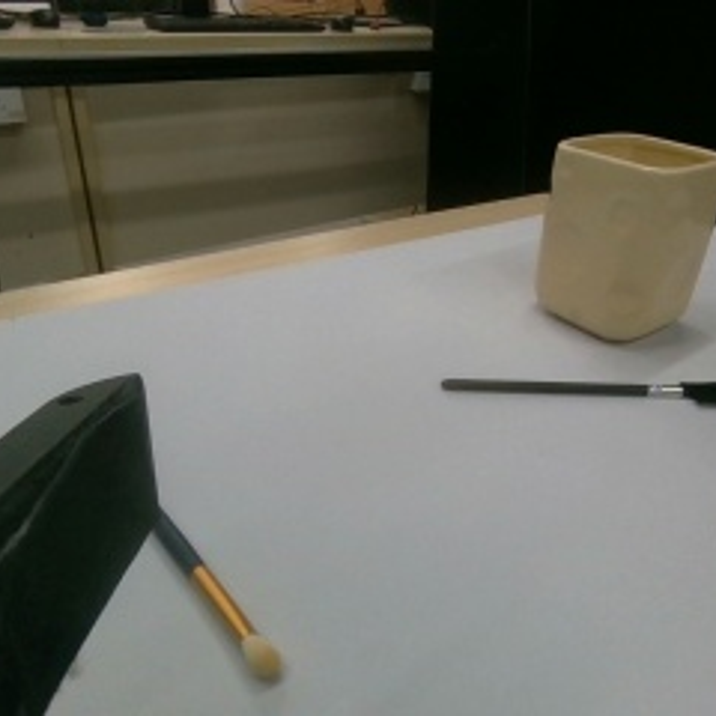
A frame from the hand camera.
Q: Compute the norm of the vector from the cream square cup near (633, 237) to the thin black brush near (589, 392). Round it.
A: I get 9 cm.
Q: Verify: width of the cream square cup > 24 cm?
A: no
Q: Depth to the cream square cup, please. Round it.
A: 36 cm.
